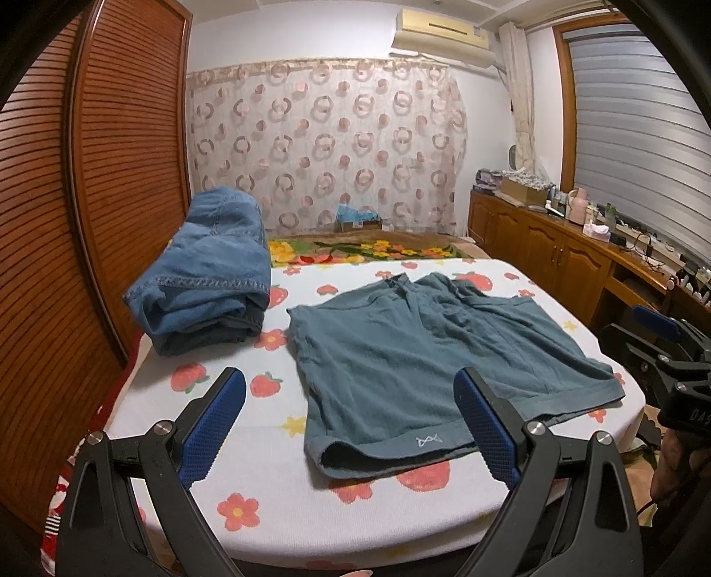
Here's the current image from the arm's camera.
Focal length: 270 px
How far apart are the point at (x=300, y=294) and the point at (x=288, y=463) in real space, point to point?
0.9 ft
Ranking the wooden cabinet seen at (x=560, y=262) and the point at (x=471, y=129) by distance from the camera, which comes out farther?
the point at (x=471, y=129)
